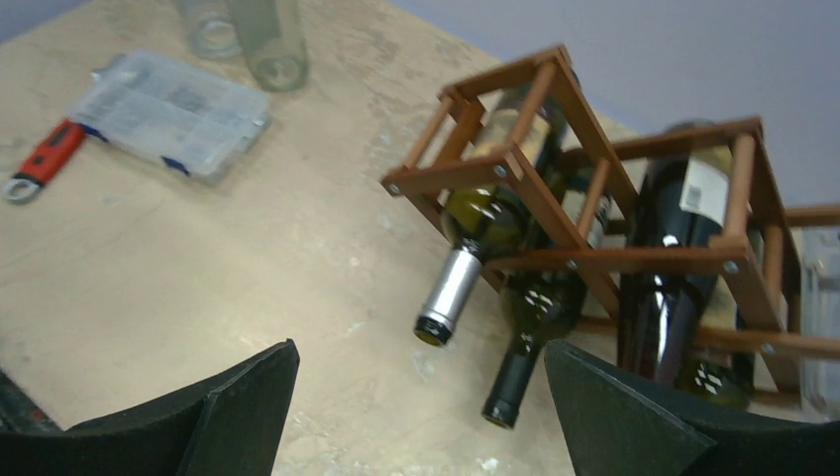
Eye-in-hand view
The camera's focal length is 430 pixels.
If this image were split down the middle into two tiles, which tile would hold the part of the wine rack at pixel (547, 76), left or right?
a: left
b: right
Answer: b
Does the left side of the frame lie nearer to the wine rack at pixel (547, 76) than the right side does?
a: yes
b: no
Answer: b
